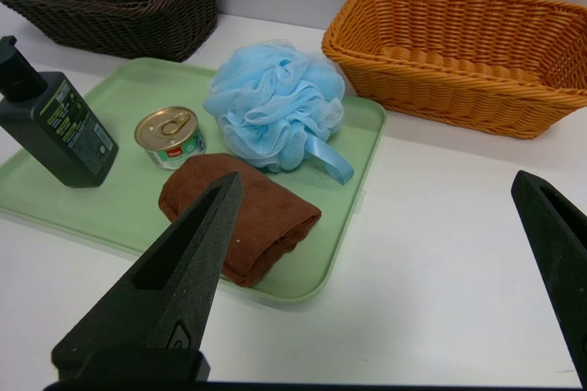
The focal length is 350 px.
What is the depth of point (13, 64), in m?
0.277
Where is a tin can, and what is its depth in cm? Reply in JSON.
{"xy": [169, 137], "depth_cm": 36.3}
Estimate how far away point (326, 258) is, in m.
0.318
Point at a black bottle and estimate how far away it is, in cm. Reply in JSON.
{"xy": [44, 114], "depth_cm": 29.7}
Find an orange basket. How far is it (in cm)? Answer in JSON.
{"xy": [488, 65], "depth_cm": 47.5}
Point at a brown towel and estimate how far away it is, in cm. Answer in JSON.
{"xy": [275, 219], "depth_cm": 28.0}
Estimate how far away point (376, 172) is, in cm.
37.9
